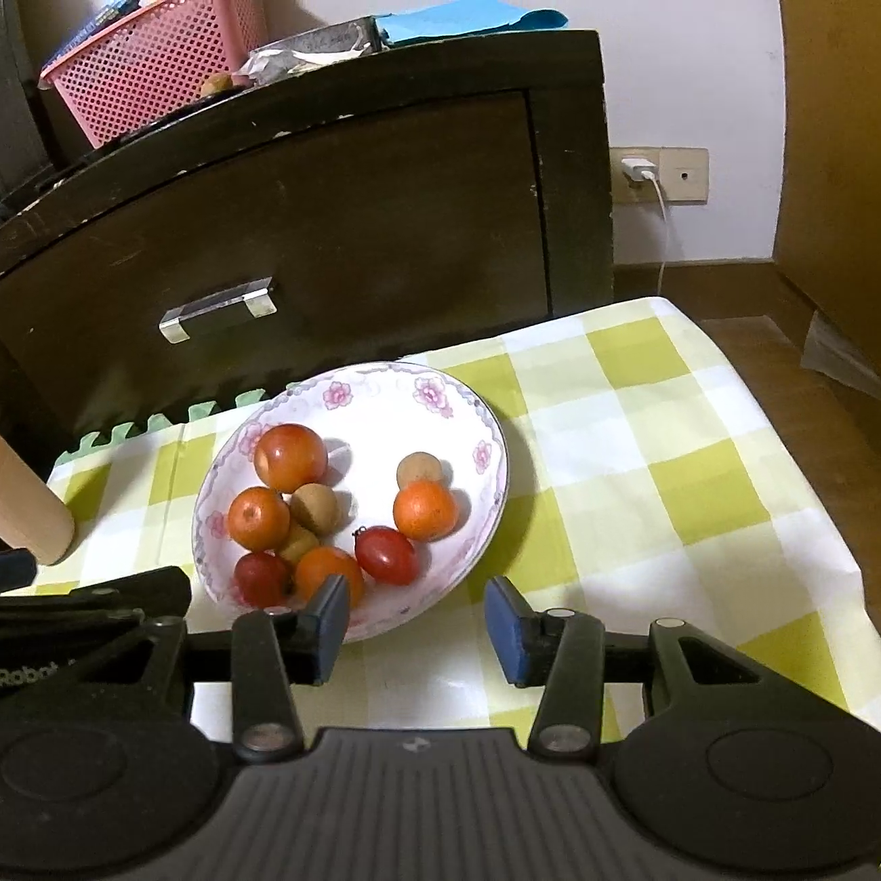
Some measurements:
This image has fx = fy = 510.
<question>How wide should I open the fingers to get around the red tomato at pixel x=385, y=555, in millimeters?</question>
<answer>30 mm.</answer>
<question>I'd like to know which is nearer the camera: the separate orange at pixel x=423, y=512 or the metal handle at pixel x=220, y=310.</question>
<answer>The separate orange.</answer>
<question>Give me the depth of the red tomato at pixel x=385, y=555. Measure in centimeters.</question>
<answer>23.9 cm.</answer>
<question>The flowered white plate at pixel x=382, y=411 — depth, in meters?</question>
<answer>0.319 m.</answer>
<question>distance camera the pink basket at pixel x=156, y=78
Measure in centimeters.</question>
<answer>35.0 cm.</answer>
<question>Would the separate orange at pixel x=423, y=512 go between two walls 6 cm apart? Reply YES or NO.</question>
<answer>YES.</answer>
